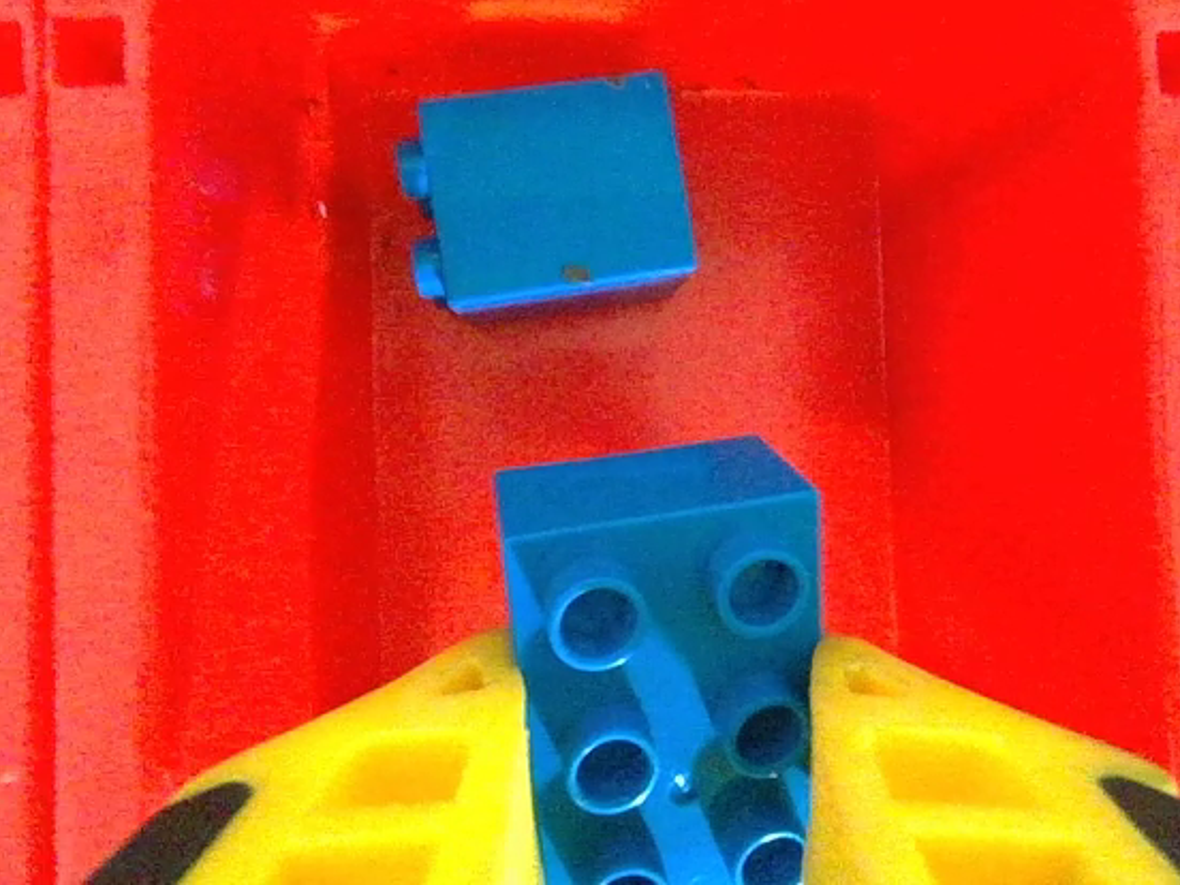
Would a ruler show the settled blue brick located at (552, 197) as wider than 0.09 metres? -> no
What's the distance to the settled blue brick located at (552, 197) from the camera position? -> It's about 12.7 centimetres away.
